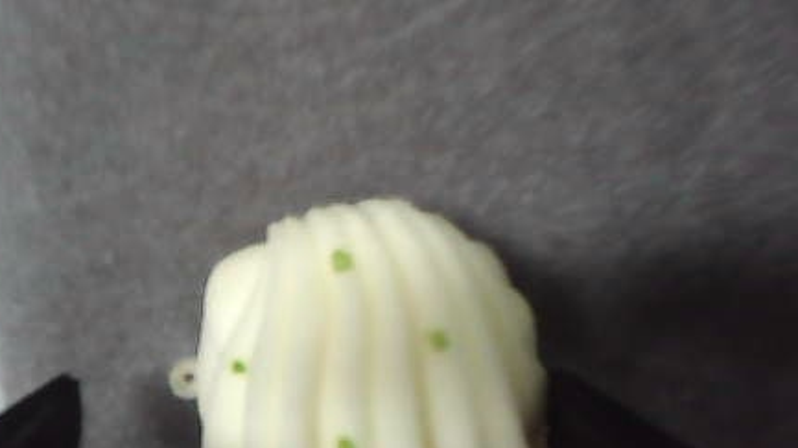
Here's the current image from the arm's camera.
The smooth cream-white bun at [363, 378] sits 14 mm from the gripper's fingertips.
